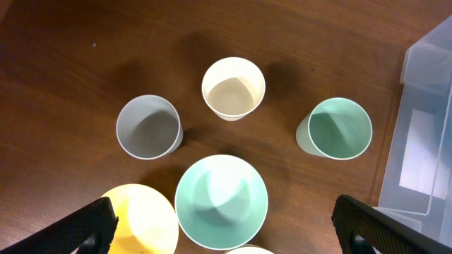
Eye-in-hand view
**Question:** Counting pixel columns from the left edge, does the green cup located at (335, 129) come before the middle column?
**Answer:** no

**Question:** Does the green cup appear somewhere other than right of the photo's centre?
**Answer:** no

